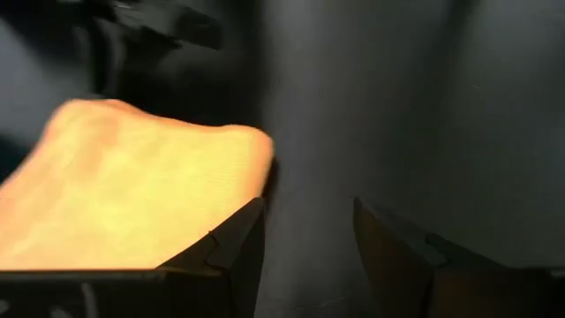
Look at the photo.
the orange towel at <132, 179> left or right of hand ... left
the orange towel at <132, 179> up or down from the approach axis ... down
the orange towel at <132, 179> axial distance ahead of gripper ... 10.0 centimetres
